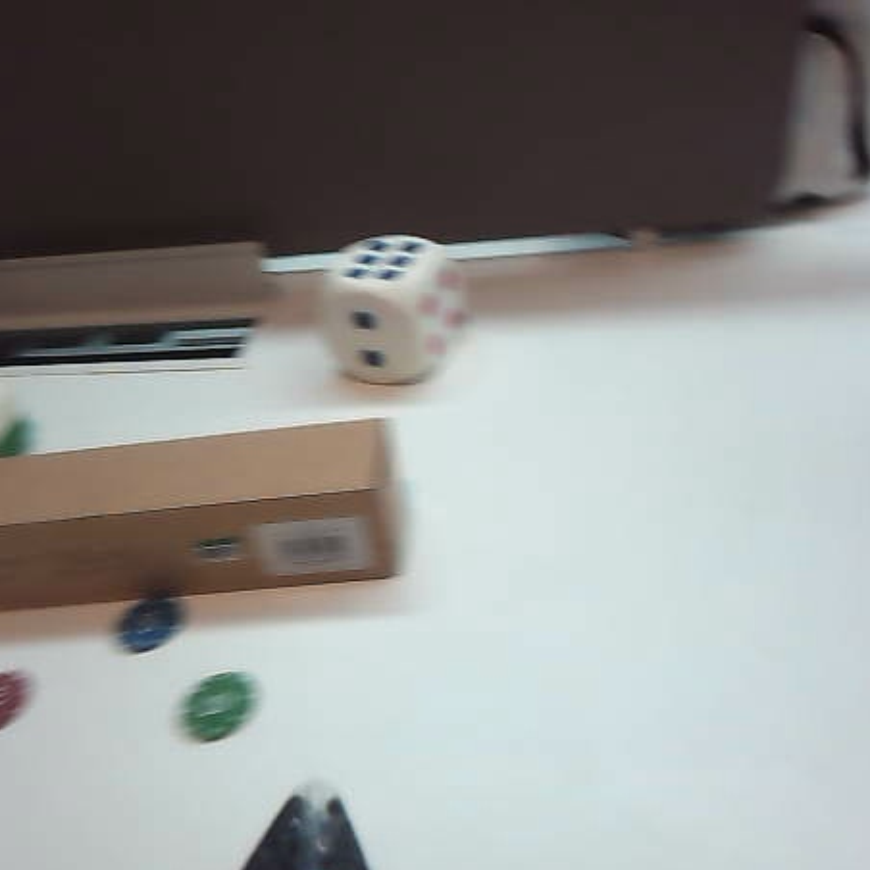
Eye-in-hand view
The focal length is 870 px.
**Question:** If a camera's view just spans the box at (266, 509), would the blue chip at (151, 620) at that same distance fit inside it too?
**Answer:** yes

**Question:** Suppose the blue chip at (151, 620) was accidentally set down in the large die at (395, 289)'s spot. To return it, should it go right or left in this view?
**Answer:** left

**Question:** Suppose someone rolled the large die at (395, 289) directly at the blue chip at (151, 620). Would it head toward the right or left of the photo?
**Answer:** left

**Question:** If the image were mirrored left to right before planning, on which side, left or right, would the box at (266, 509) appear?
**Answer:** right

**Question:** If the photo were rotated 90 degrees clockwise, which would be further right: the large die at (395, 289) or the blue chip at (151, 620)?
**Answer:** the large die

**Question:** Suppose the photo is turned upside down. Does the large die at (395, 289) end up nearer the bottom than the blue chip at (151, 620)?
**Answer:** yes

